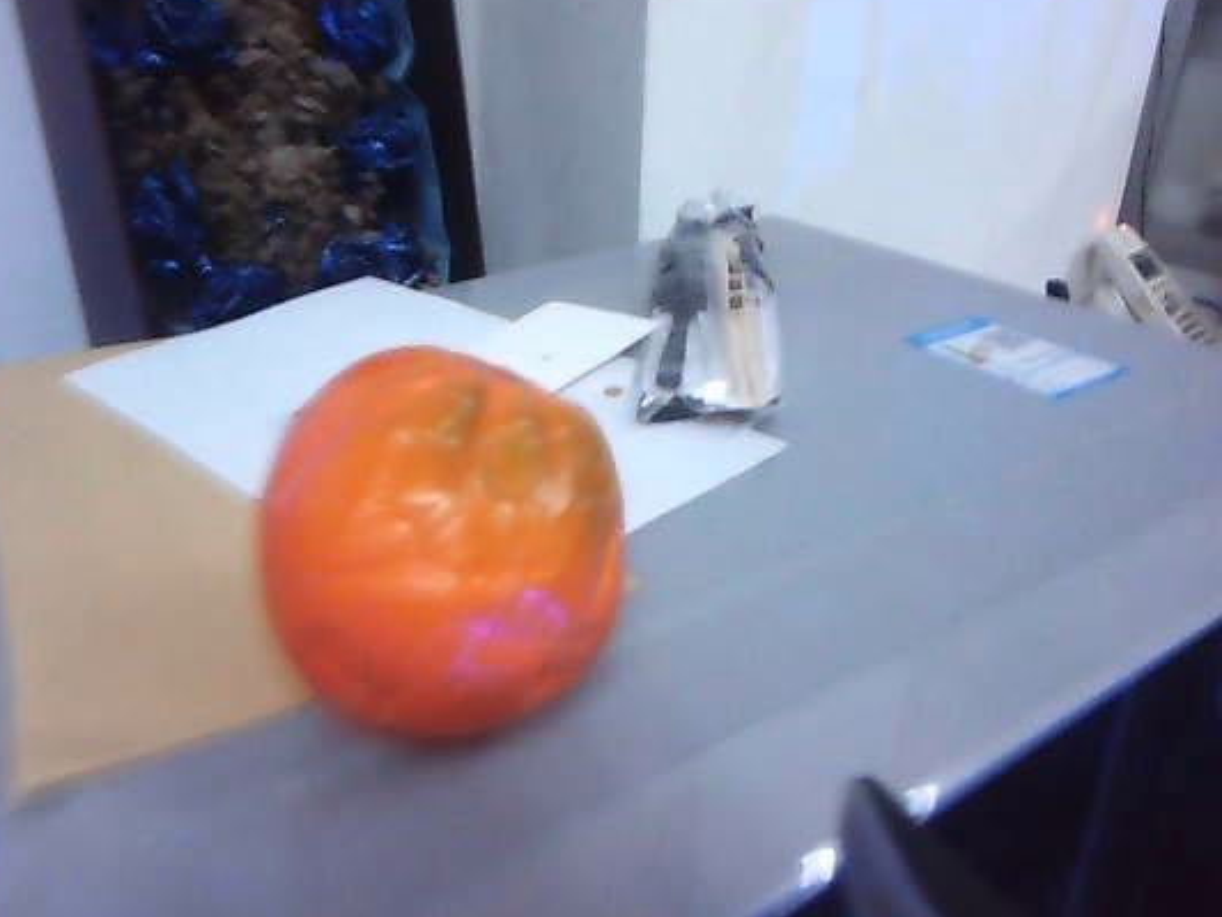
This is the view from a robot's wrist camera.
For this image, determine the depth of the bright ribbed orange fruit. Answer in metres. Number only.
0.18
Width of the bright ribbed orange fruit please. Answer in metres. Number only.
0.07
